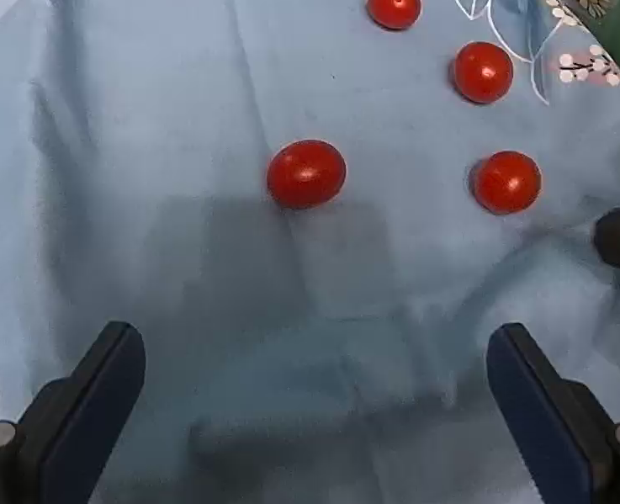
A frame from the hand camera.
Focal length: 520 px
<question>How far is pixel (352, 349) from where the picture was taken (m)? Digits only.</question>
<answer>0.172</answer>
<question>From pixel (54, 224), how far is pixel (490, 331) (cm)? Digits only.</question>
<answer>15.4</answer>
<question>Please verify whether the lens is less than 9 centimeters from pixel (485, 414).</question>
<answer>no</answer>
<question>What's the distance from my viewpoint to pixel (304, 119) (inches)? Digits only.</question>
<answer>8.7</answer>
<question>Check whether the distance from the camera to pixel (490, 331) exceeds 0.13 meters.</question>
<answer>yes</answer>
